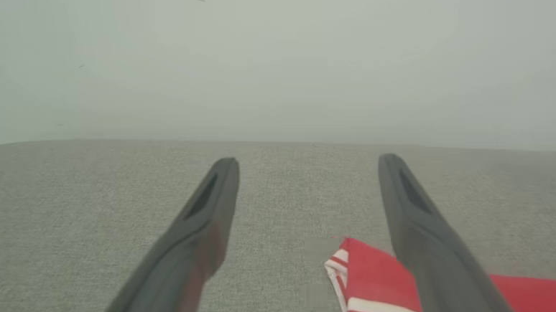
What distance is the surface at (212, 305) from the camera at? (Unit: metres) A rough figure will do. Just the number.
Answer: 0.27
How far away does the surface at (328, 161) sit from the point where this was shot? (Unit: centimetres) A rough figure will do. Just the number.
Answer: 45
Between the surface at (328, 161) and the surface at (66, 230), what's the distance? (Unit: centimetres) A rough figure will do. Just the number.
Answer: 28
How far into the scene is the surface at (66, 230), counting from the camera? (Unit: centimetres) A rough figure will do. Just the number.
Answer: 34
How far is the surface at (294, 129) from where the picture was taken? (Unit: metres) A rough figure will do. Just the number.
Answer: 0.68
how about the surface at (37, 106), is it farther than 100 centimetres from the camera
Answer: Nope
